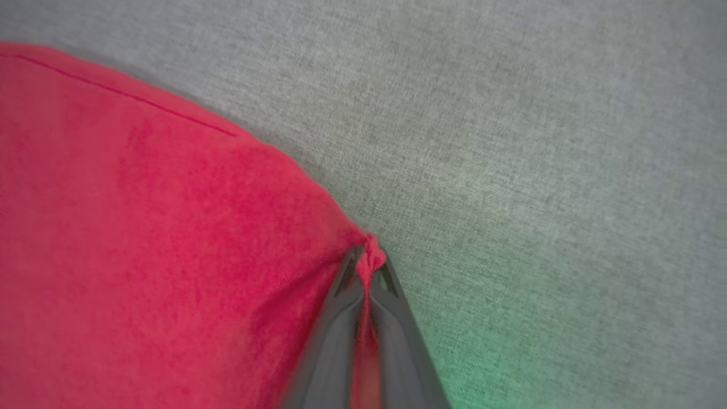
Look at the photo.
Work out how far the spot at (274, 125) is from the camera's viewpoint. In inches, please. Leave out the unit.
4.0

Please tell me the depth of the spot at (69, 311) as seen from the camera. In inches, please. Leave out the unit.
3.5

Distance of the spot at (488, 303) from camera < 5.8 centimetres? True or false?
false

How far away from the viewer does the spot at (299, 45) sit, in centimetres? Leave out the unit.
10.6

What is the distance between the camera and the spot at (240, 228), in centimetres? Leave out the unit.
9.1

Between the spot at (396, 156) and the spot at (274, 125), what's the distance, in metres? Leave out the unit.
0.045

